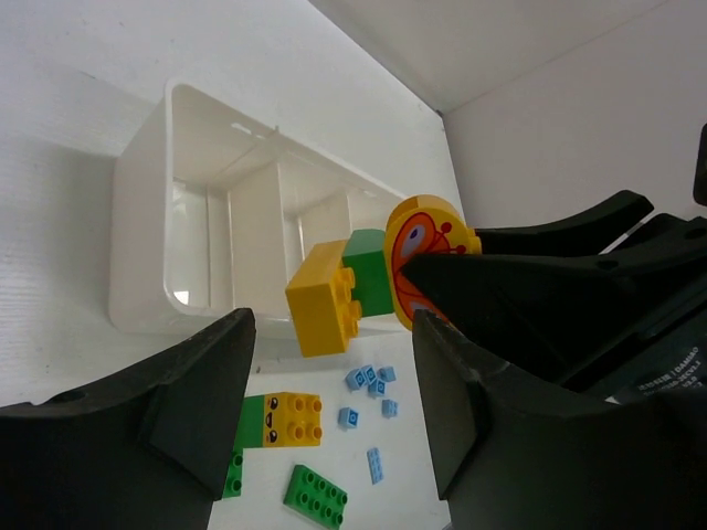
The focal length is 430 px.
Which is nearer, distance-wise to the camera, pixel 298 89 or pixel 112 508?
pixel 112 508

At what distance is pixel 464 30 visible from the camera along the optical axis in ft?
2.394

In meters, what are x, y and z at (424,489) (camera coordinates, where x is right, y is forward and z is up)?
(0.081, 0.502, -0.255)

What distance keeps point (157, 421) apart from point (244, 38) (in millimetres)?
475

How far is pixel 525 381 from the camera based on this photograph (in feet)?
0.276

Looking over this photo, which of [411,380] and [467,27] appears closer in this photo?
[411,380]

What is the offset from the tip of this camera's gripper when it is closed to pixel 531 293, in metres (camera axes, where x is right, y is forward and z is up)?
(0.080, 0.033, 0.007)

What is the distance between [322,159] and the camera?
0.349m

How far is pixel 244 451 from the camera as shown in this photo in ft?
1.067

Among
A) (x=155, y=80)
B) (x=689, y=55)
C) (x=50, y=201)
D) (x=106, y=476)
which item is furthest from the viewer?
(x=689, y=55)

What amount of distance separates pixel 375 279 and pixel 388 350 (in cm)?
33.1

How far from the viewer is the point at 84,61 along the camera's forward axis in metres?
0.304

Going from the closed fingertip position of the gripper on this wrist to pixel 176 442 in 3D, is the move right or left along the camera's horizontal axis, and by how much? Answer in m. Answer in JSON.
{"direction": "left", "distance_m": 0.029}

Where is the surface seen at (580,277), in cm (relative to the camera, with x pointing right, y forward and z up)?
(9.2, 17.5, -0.3)

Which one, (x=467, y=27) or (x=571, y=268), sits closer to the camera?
(x=571, y=268)

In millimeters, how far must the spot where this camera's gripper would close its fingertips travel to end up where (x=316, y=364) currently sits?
274

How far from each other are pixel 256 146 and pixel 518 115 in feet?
2.337

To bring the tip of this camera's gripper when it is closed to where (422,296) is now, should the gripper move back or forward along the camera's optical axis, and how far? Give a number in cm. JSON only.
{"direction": "forward", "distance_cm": 4.8}

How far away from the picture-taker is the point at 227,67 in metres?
0.421

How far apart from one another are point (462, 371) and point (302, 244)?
0.352m

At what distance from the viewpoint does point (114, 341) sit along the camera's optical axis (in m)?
0.270

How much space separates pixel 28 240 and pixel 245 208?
0.489 ft

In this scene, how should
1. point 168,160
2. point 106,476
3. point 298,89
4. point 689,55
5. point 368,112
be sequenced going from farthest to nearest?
point 689,55 → point 368,112 → point 298,89 → point 168,160 → point 106,476

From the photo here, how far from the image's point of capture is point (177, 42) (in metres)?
0.377

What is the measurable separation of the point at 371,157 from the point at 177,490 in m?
0.570

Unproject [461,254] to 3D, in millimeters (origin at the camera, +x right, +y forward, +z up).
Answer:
(46, 188, 7)

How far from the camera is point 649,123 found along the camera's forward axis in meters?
0.726
